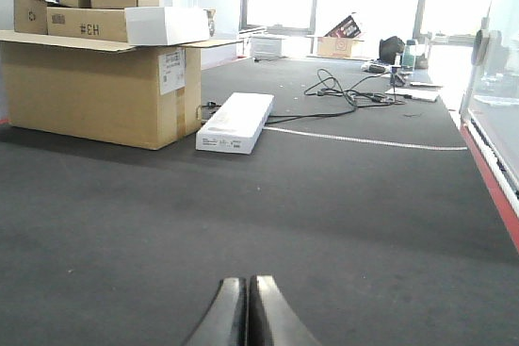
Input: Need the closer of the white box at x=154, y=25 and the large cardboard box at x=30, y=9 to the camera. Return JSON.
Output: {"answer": "white box"}
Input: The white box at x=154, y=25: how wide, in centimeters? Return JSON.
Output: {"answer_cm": 7.5}
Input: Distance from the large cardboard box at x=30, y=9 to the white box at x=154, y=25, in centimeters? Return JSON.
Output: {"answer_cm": 43.4}
